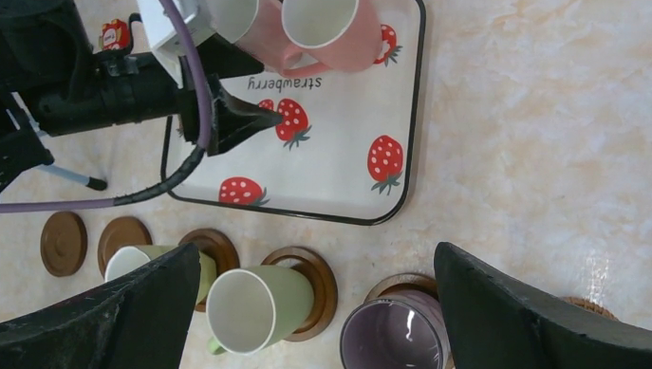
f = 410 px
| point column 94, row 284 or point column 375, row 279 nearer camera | point column 375, row 279 |
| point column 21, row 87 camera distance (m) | 0.298 |
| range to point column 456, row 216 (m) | 0.419 |
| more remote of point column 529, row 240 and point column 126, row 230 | point column 126, row 230 |
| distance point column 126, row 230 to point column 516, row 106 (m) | 0.548 |
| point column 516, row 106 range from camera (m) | 0.405 |
